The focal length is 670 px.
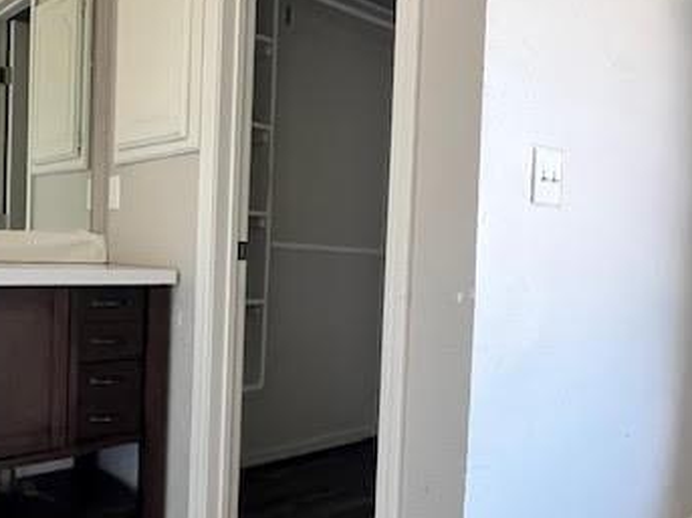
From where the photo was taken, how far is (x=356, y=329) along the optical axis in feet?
11.3

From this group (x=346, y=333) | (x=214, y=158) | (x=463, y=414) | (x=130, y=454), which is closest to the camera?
(x=463, y=414)

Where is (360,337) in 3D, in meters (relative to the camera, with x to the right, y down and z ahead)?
(0.06, 0.41, 3.48)

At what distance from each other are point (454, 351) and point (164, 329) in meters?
1.00

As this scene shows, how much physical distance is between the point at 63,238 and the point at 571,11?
1618 millimetres

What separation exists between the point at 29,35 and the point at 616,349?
204 cm

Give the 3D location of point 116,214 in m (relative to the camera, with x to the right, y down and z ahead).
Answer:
(-0.81, -0.16, 2.26)

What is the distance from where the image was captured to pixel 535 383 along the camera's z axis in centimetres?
151

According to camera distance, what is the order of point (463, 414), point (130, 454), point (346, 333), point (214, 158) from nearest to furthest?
1. point (463, 414)
2. point (214, 158)
3. point (130, 454)
4. point (346, 333)

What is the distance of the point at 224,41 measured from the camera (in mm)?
1902

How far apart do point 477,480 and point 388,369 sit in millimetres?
278

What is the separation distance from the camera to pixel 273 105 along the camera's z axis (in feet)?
9.47

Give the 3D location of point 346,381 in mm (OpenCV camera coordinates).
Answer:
(-12, 628, 3399)

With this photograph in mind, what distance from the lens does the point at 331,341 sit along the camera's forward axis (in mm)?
3319

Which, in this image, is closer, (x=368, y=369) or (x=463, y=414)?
(x=463, y=414)

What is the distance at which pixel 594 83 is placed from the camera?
1670mm

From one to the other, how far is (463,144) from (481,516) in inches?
29.2

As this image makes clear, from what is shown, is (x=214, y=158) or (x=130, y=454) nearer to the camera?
(x=214, y=158)

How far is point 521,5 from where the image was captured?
1406 millimetres

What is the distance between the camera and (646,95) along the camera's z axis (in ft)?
6.28

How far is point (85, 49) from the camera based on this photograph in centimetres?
226

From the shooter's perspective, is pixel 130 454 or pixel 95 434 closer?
pixel 95 434

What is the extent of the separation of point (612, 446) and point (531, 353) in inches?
20.6
